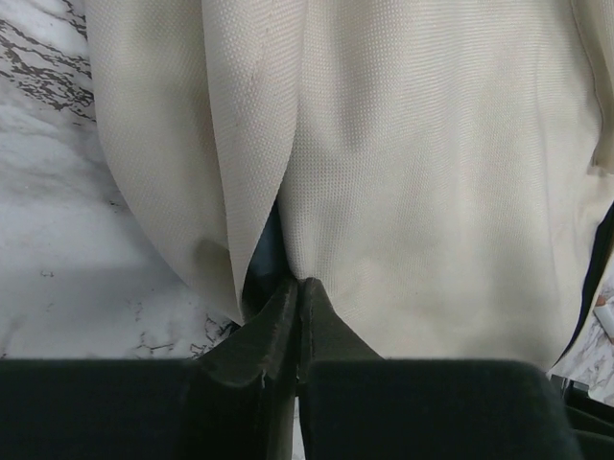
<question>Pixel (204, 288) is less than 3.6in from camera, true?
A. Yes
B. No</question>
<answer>B</answer>
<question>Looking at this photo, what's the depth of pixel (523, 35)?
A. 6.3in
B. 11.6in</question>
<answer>A</answer>
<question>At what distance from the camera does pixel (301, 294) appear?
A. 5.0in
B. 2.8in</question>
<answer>A</answer>
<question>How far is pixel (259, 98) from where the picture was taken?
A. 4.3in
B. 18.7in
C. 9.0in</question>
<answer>A</answer>
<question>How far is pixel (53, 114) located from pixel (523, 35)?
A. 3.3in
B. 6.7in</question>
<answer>B</answer>
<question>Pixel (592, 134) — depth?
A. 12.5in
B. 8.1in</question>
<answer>B</answer>
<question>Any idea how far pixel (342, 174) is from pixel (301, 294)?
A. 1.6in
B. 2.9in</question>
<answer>A</answer>
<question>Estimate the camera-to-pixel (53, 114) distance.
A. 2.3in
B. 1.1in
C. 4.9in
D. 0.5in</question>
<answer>C</answer>
